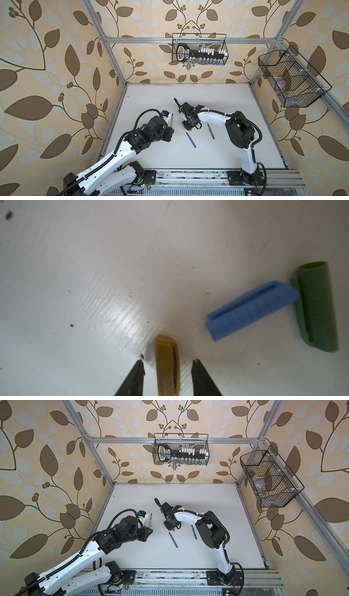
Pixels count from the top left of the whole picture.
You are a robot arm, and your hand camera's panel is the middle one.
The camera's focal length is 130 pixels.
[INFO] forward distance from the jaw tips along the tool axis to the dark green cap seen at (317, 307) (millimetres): 6
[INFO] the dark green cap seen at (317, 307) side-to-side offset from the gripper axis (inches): 3.7 to the right
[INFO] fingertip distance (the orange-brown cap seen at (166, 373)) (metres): 0.005
